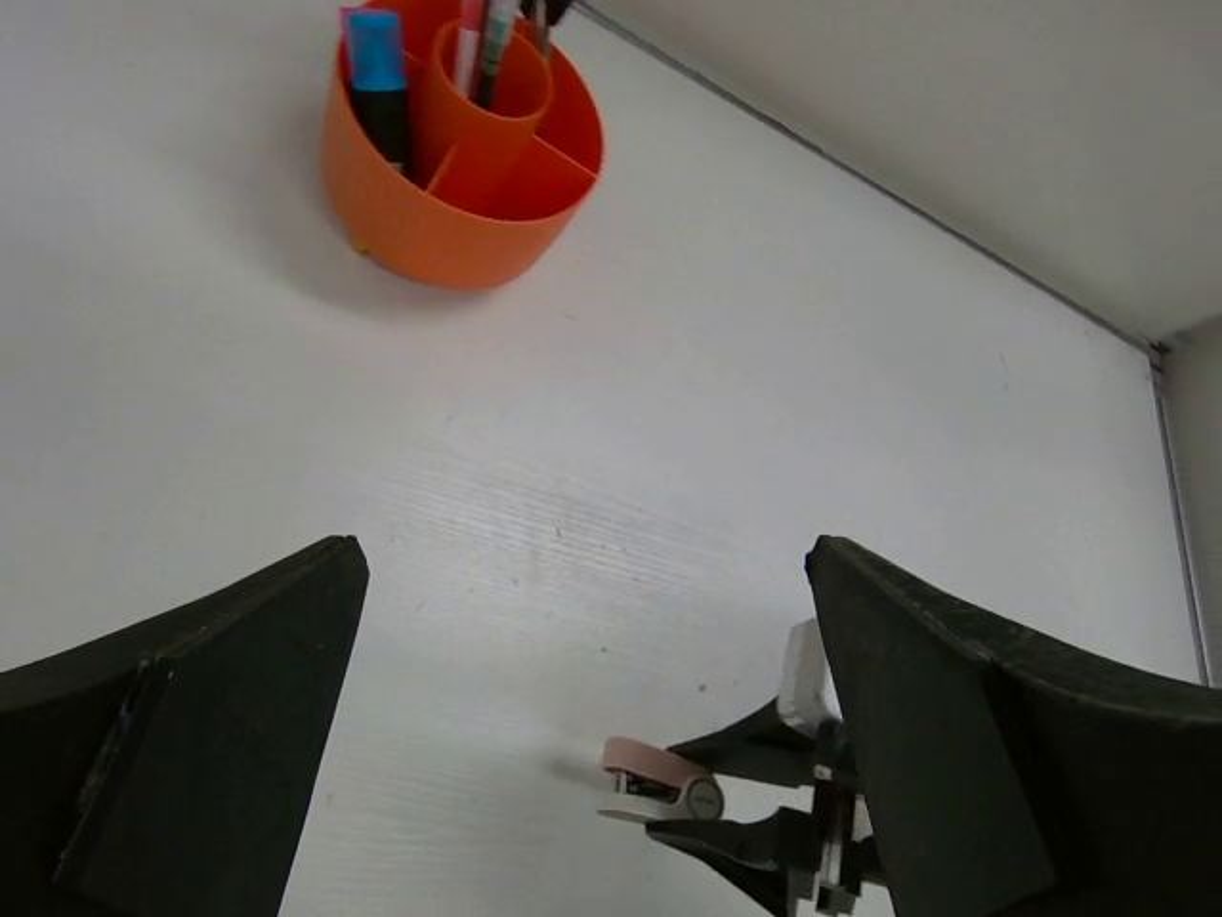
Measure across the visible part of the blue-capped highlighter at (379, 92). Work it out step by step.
True span ~ 2.6 cm
Endpoints: (352, 94), (407, 90)
Span in pixels = sqrt((407 - 352)**2 + (94 - 90)**2) = 55 px
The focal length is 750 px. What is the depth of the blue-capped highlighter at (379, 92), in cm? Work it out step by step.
Depth = focal length * true span / span in pixels = 750 * 2.6 / 55 = 35.5 cm
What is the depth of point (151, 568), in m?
0.346
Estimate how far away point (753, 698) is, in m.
0.477
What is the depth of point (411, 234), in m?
0.390
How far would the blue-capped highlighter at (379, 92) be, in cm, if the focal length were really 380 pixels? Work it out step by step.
Depth = focal length * true span / span in pixels = 380 * 2.6 / 55 = 18.0 cm
